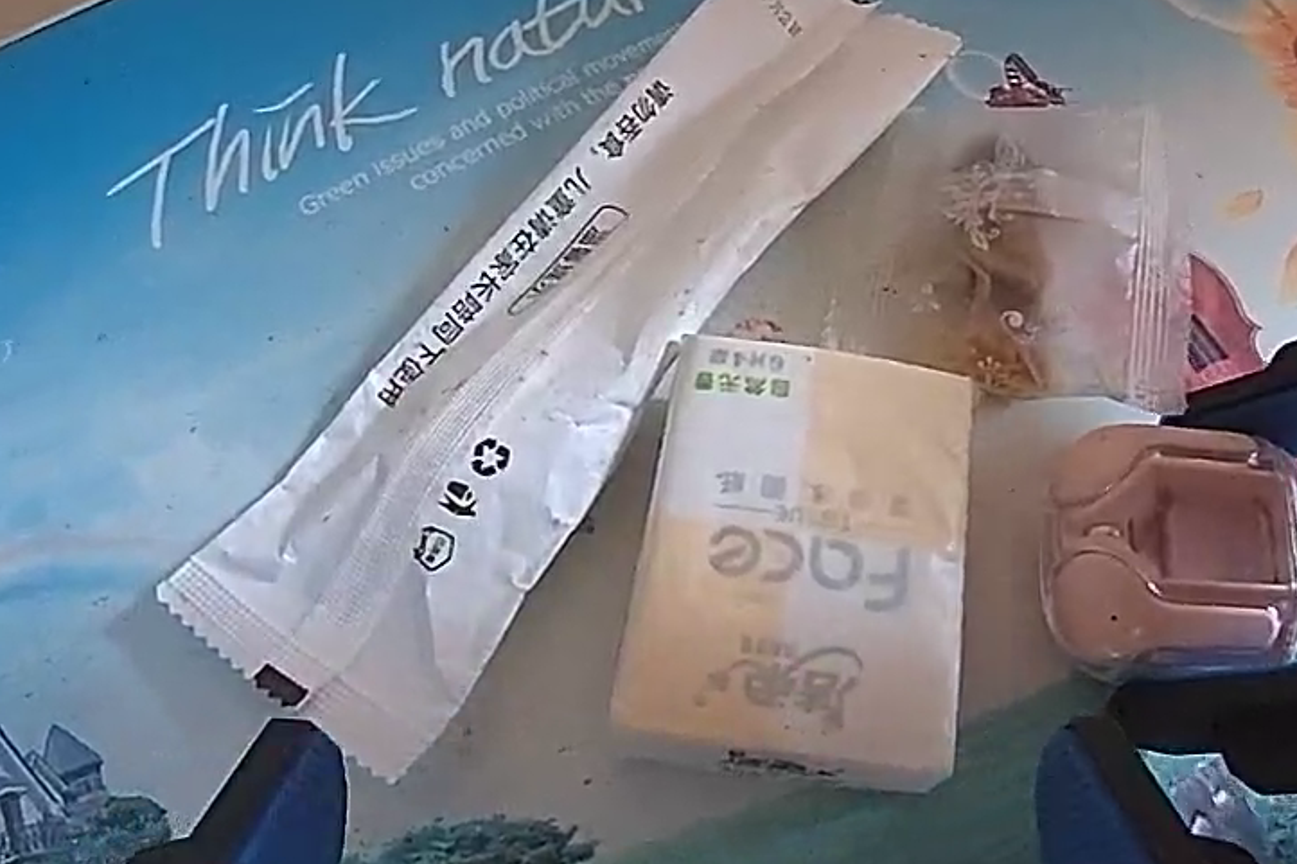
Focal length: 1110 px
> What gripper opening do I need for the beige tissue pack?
About 45 millimeters.
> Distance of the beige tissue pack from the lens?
About 151 millimeters.
